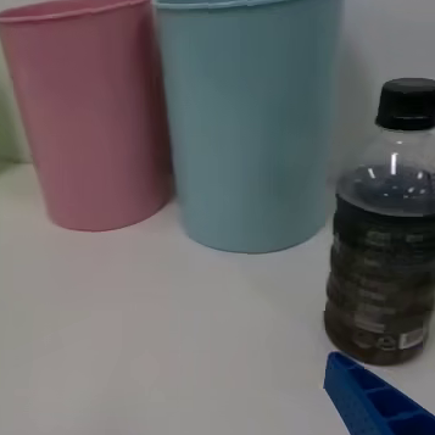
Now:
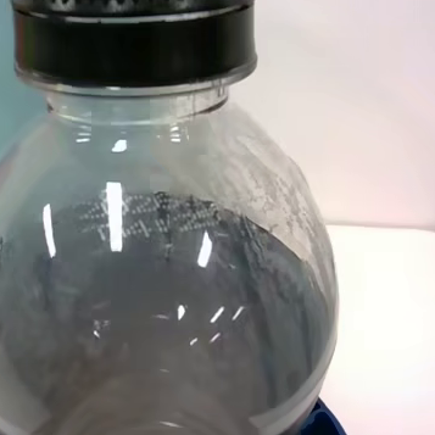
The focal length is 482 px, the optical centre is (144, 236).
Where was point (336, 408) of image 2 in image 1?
out of view
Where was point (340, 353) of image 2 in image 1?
out of view
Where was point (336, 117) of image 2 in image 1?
out of view
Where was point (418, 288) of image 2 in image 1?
out of view
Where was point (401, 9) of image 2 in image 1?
out of view
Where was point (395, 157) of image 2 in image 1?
out of view
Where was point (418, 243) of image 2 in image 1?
out of view
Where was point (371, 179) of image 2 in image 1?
out of view
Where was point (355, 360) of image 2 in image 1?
out of view
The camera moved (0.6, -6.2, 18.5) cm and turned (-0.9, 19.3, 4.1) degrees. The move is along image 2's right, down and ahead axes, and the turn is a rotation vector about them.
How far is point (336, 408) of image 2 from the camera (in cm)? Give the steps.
In image 1: out of view, so can't triangulate
Depth by eye ~ 24.8 cm
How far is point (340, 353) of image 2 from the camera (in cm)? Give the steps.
In image 1: out of view, so can't triangulate
Depth by eye ~ 28.2 cm
